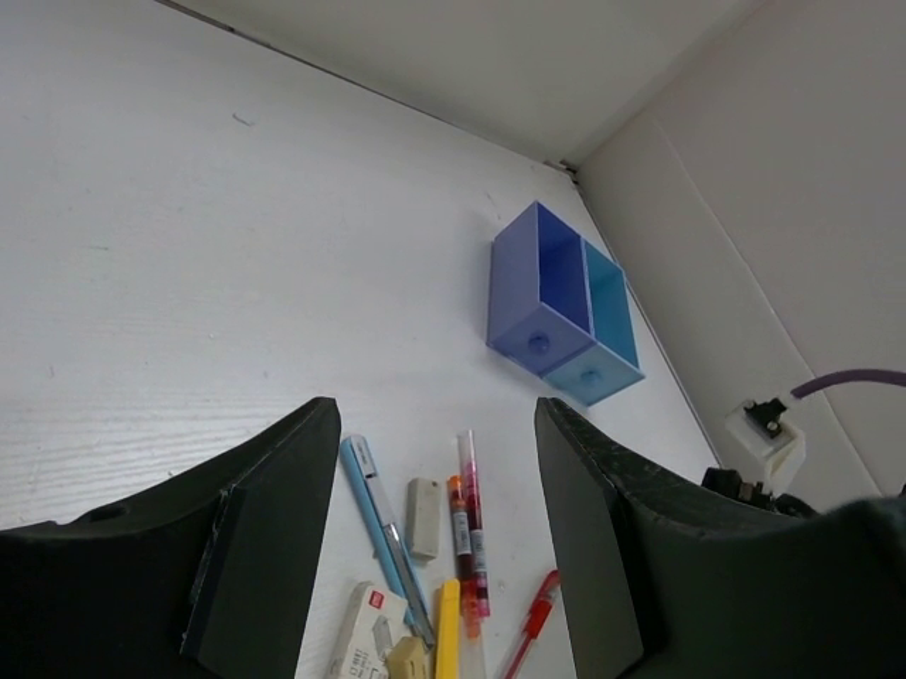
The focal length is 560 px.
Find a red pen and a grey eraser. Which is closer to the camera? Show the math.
Red pen: pixel (548, 593), depth ≈ 42.1 cm
Grey eraser: pixel (422, 498), depth ≈ 38.0 cm
Depths: 38.0 < 42.1
Answer: grey eraser
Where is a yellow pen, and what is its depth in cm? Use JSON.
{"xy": [448, 630], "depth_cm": 34.5}
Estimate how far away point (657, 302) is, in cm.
87.7
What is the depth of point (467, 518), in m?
0.407
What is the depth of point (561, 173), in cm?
89.4
